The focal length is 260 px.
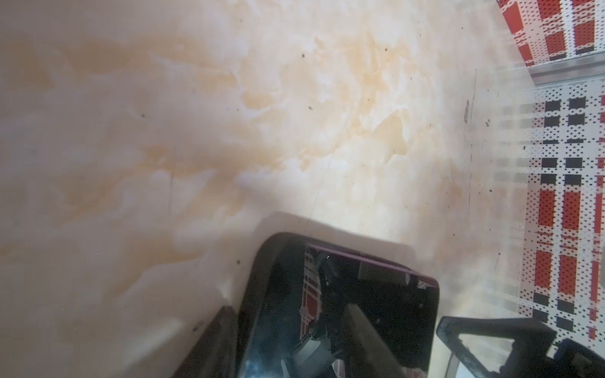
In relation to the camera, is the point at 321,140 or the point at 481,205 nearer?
the point at 321,140

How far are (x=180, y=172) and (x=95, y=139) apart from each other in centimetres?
2.4

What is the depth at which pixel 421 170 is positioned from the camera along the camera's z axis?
20.3cm

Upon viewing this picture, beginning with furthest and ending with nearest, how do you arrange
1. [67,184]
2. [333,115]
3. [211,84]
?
[333,115] → [211,84] → [67,184]

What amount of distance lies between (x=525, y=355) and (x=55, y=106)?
30.0 centimetres

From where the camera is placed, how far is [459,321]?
212mm

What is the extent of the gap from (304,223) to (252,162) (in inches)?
1.53

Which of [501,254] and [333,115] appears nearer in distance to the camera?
[333,115]

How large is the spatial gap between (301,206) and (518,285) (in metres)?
0.57

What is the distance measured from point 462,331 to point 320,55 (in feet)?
0.71

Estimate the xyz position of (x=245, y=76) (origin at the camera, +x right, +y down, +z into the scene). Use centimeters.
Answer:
(-2.2, -4.0, 9.6)

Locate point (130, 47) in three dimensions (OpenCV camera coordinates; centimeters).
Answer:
(-4.9, -3.8, 7.0)

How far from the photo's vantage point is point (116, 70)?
0.225ft

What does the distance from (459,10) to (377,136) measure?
176 millimetres

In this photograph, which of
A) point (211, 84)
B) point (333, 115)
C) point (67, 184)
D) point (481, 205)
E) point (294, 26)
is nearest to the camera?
point (67, 184)

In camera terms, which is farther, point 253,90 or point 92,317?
point 253,90

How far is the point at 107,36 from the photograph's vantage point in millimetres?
66

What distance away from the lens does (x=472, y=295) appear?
0.31 meters

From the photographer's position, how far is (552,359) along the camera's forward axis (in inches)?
8.20

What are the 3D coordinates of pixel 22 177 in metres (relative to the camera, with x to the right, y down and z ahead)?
(-0.067, -0.003, 0.058)

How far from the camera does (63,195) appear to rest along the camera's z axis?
0.208 feet

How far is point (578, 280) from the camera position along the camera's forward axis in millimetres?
519

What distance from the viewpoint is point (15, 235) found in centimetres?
5.8
